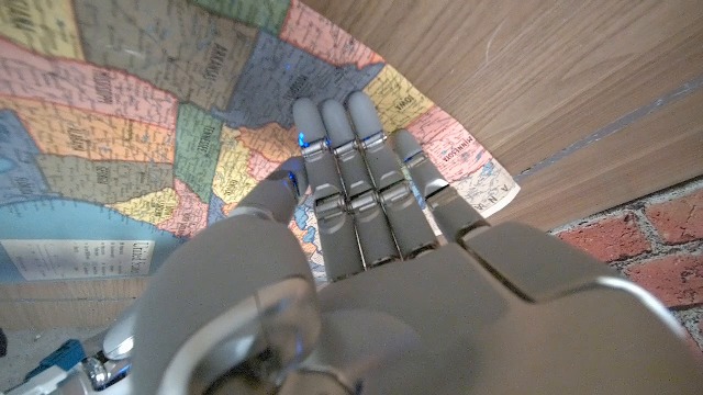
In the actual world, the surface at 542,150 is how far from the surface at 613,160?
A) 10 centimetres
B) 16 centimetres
A
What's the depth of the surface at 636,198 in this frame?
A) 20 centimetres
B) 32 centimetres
B
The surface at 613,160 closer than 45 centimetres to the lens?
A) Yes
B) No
A
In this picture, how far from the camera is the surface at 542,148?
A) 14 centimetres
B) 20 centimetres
B
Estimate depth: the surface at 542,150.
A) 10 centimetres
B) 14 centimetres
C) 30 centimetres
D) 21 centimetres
D
